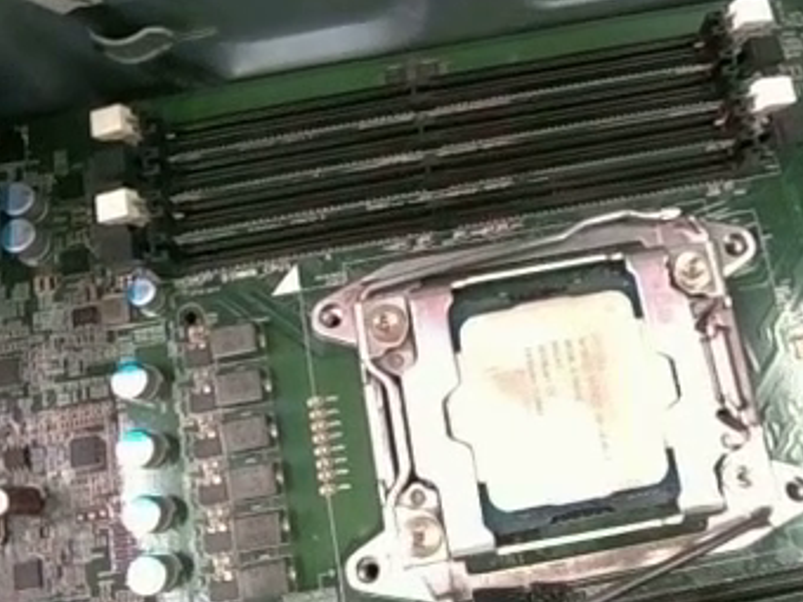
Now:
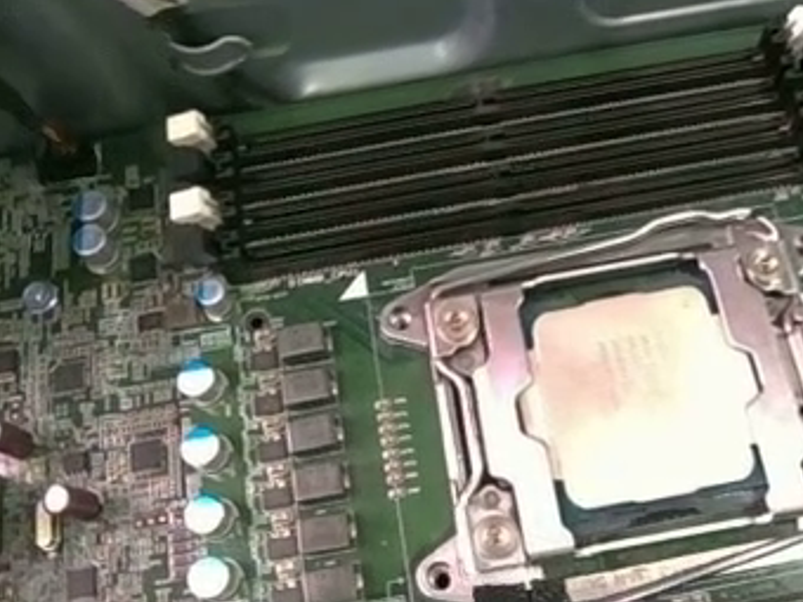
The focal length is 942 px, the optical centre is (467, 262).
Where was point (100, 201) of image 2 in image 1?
[27, 195]
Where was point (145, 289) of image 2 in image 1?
[78, 282]
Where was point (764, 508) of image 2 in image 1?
[675, 509]
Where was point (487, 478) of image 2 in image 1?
[414, 478]
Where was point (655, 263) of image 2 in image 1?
[583, 264]
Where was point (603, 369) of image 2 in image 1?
[528, 374]
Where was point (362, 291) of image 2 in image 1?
[295, 286]
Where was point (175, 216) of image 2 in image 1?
[103, 218]
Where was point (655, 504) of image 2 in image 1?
[573, 505]
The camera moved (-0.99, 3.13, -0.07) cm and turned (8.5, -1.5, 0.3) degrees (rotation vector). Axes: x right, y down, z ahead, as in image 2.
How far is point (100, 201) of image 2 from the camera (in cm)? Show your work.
Same point in image 1: (27, 195)
Lens distortion: small
Without the rotation = (27, 195) rotated by (-8.5, 1.5, -0.3) degrees = (56, 337)
Parallax in y = 337 - 201 = 136 px
Pixels from centre = 337 - 262 = 75 px
Depth = (focal length · move down - pixels from centre · move ahead) / parallax = (942 · 3.13 - 75 · (-0.07)) / 136 = (2948.46 - (-5.25)) / 136 = 2953.71 / 136 = 21.7 cm
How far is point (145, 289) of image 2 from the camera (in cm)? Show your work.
Same point in image 1: (78, 282)
Lens distortion: small
Without the rotation = (78, 282) rotated by (-8.5, 1.5, -0.3) degrees = (102, 424)
Parallax in y = 424 - 289 = 135 px
Pixels from centre = 424 - 262 = 162 px
Depth = (focal length · move down - pixels from centre · move ahead) / parallax = (942 · 3.13 - 162 · (-0.07)) / 135 = (2948.46 - (-11.34)) / 135 = 2959.8 / 135 = 21.9 cm
